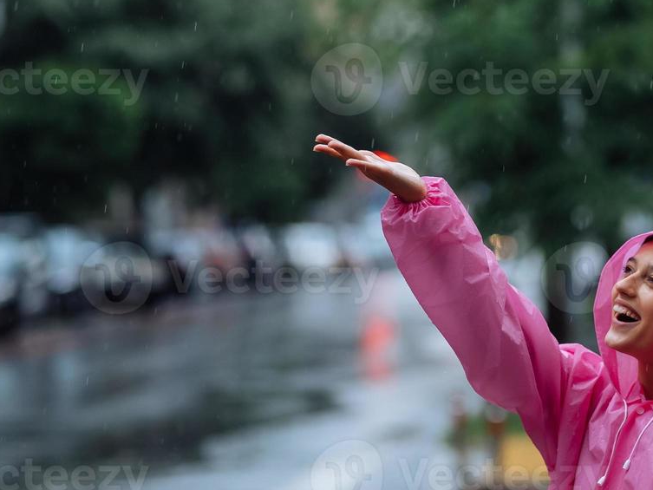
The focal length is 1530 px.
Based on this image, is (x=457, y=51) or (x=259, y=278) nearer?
(x=457, y=51)

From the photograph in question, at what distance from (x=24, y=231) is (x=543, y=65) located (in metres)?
19.4

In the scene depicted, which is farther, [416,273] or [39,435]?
[39,435]

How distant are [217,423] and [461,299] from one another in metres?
12.6

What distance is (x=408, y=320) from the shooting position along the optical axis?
31.0 meters

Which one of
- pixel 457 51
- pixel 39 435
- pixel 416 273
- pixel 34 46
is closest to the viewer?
pixel 416 273

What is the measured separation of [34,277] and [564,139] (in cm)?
1774

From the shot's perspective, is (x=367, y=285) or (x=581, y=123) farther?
(x=367, y=285)

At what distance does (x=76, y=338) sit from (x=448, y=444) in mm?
15961

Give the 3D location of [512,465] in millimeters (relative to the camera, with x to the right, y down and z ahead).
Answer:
(1380, 1631, 11240)

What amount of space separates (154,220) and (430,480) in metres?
47.9

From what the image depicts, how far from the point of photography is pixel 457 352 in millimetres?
2969

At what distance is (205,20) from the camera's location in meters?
37.0

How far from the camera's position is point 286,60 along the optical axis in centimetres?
3866

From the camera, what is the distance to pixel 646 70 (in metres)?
11.7

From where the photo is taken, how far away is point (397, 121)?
1247cm

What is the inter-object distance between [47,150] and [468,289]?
29020 mm

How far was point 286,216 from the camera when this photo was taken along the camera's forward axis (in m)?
47.2

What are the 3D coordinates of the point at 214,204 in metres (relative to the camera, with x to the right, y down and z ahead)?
(-3.22, -1.17, 44.49)

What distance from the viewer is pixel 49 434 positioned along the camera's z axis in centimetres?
1471

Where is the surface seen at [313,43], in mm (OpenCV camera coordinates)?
(-157, -2494, 19146)

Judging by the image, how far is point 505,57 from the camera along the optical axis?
11.4 m

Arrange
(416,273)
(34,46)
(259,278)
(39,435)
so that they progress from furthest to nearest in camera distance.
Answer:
(259,278)
(34,46)
(39,435)
(416,273)
